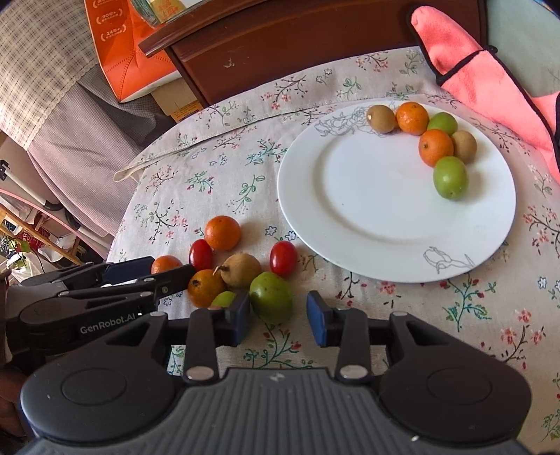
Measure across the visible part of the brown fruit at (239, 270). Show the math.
Actual span ~ 2.7 cm
Edge pixels: (227, 283), (253, 256)
Span in pixels = sqrt((253 - 227)**2 + (283 - 256)**2) = 37 px
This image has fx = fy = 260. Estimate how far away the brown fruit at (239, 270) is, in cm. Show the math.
Depth = focal length * actual span / span in pixels = 260 * 2.7 / 37 = 19.0 cm
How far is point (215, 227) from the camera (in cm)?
21.0
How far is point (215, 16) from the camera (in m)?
0.220
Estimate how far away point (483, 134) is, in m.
0.173
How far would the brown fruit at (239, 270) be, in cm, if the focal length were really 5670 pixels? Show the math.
Depth = focal length * actual span / span in pixels = 5670 * 2.7 / 37 = 413.8 cm
